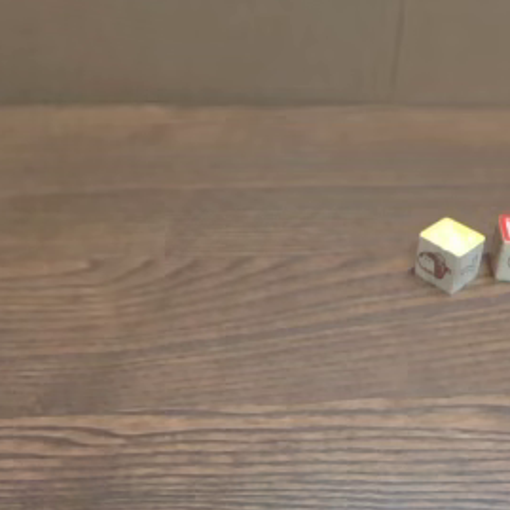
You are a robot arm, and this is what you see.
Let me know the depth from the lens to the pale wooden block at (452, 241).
374 millimetres
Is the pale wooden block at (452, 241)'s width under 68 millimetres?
yes
